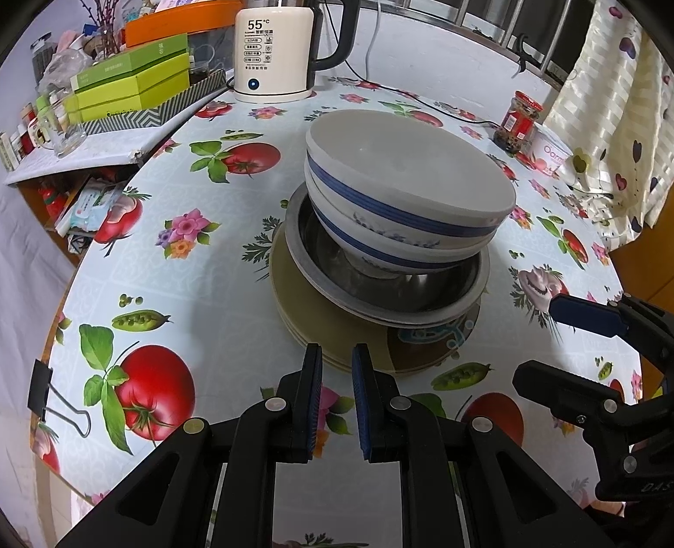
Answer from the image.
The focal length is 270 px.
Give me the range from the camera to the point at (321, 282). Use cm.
12.7 centimetres.
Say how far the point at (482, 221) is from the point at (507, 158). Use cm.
47.4 centimetres.
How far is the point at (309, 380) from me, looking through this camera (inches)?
3.5 inches.
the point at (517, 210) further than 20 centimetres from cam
Yes.
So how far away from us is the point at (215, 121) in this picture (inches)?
12.6 inches.
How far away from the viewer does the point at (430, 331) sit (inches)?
6.1 inches.
